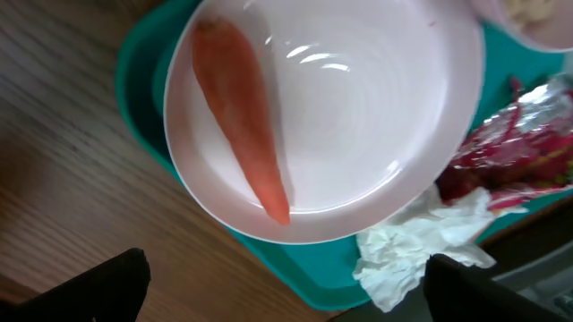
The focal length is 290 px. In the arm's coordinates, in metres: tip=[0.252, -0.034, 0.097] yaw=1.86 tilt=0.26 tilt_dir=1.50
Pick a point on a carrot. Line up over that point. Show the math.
Carrot: at (239, 116)
Where the gripper would land: (251, 152)
Error right in the image ≈ -0.005 m
Error up in the image ≈ 0.022 m
Image right, in the arm's axes = (cos(yaw), sin(yaw)) = (cos(1.86), sin(1.86)) = (-0.285, 0.958)
Image up, in the arm's axes = (-sin(yaw), cos(yaw)) = (-0.958, -0.285)
Move = error right × image right + error up × image up = -0.005 × (-0.285, 0.958) + 0.022 × (-0.958, -0.285) = (-0.020, -0.011) m
Target = tip + move = (0.252, -0.034) + (-0.020, -0.011) = (0.232, -0.045) m
Length of the move = √((-0.020)² + (-0.011)²) = 0.023 m
Already lined up (within 0.02 m)? 0.023 ≥ 0.02, so no
